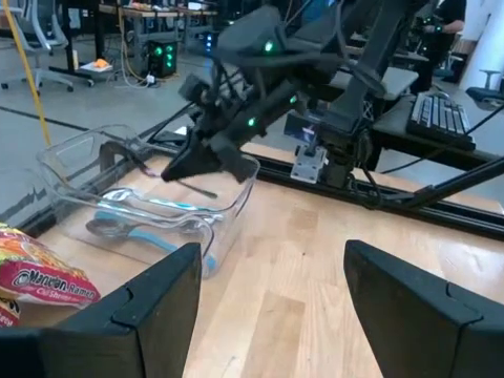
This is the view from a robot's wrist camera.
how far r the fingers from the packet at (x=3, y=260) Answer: 24.2cm
